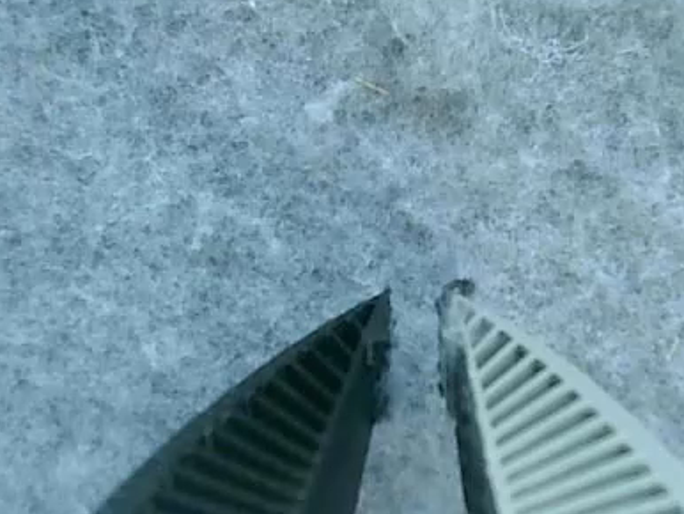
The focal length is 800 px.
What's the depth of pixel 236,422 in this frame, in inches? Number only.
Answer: 4.0
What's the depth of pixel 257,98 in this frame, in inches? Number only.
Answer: 5.5
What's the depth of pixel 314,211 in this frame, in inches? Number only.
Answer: 5.4
